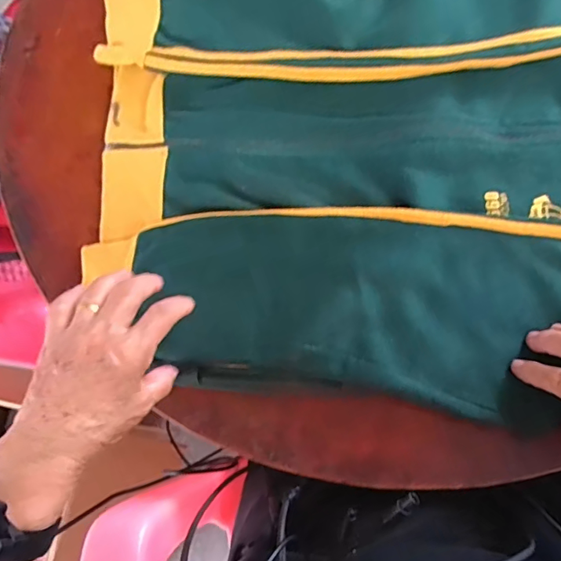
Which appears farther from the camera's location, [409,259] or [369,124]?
[369,124]

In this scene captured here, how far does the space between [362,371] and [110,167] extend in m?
0.304

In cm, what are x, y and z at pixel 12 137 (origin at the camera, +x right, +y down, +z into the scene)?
(-25.1, -12.7, 50.6)

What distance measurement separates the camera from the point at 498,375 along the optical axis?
0.342m

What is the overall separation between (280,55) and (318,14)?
5.5cm

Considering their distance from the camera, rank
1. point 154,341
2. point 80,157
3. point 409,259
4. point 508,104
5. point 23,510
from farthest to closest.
point 80,157 → point 508,104 → point 409,259 → point 154,341 → point 23,510

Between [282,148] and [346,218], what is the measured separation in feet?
0.319

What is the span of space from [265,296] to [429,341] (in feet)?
0.472

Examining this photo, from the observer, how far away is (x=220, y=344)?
1.257 ft

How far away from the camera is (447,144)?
16.82 inches

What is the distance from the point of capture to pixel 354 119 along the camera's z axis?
44.6 centimetres

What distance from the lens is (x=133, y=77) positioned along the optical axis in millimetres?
503

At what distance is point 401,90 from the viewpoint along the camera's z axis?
445 millimetres

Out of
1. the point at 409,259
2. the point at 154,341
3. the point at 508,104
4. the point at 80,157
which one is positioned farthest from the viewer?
the point at 80,157

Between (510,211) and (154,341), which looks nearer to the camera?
(154,341)

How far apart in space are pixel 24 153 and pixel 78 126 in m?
0.056

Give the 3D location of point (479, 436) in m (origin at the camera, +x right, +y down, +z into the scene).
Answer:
(0.162, 0.127, 0.335)

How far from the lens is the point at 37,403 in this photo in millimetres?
302

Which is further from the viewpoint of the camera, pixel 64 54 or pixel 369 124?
pixel 64 54

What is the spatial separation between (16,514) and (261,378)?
185mm

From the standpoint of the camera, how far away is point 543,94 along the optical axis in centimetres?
43.6

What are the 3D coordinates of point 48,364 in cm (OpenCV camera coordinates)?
(-15.0, 6.0, 31.6)

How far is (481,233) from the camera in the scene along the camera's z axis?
0.389m
